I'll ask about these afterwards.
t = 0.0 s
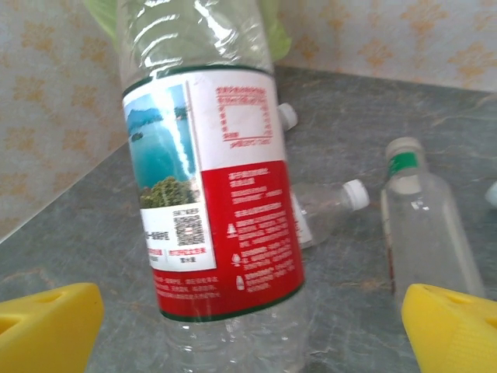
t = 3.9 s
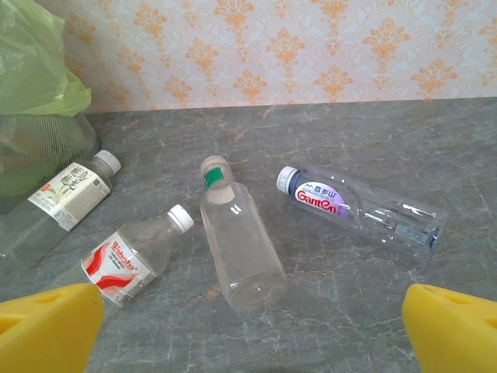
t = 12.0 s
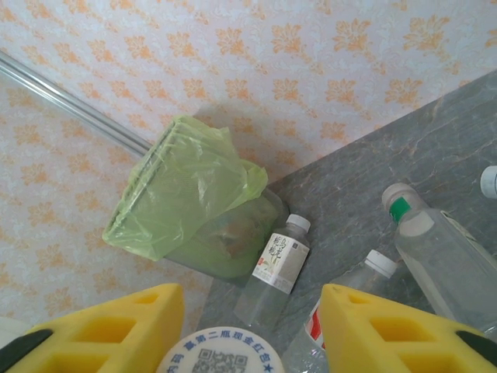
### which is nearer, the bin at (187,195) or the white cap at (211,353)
The closer one is the white cap.

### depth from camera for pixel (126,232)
The camera is 48.3 centimeters from pixel (126,232).

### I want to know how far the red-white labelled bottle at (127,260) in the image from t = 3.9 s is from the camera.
Estimated at 31.1 centimeters.

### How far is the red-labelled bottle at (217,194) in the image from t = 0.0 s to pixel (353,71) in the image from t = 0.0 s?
Approximately 53.4 centimeters.

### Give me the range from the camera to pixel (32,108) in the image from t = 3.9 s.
Close to 40.1 centimeters.

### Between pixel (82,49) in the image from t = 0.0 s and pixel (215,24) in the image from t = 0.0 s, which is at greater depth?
Pixel (82,49) in the image from t = 0.0 s is further away.

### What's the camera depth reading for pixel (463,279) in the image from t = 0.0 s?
I'd say 22.3 centimeters.

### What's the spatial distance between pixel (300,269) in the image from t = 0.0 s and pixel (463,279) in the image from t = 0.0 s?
~17.0 centimeters

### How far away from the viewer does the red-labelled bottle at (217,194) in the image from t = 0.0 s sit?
I'd say 11.0 centimeters.

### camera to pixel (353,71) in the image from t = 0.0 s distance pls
Depth: 55.7 centimeters.

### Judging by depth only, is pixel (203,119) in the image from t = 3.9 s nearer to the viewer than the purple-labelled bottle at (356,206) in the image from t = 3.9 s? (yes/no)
no

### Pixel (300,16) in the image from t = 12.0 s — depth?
Pixel (300,16) in the image from t = 12.0 s sits about 42.6 centimeters away.

